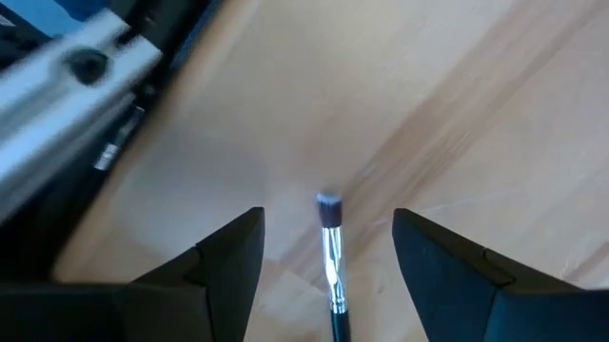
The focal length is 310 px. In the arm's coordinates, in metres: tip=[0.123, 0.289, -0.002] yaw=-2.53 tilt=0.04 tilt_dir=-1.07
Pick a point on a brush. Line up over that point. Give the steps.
Brush: at (331, 252)
Where the gripper would land: (331, 210)
Error right in the picture ≈ 0.000 m
Error up in the picture ≈ -0.019 m
Picture right, in the arm's axes = (cos(yaw), sin(yaw)) = (cos(-2.53), sin(-2.53)) = (-0.819, -0.574)
Picture up, in the arm's axes = (-sin(yaw), cos(yaw)) = (0.574, -0.819)
Move = error right × picture right + error up × picture up = 0.000 × (-0.819, -0.574) + (-0.019) × (0.574, -0.819) = (-0.011, 0.016) m
New position = tip + move = (0.123, 0.289) + (-0.011, 0.016) = (0.112, 0.305) m
Distance to move = √((-0.011)² + 0.016²) = 0.019 m
Lined up already (within 0.02 m)? 0.019 < 0.02, so yes
